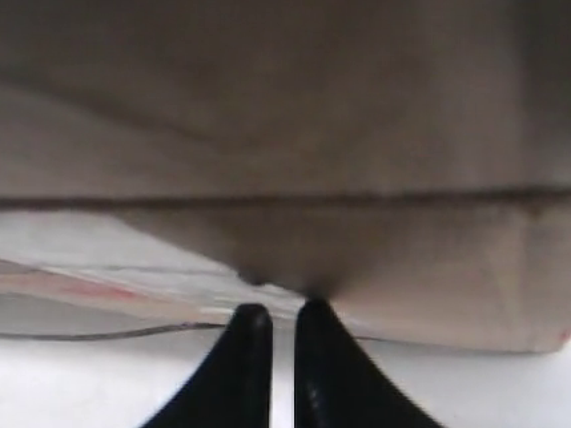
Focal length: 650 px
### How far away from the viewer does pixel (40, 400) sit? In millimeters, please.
~282 mm

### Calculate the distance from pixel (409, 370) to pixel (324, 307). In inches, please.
~5.0 in

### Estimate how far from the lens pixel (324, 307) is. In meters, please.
~0.114 m

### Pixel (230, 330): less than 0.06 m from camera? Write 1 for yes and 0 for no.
0

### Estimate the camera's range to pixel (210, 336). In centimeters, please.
~26.0 cm

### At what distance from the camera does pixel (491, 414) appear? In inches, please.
~8.6 in

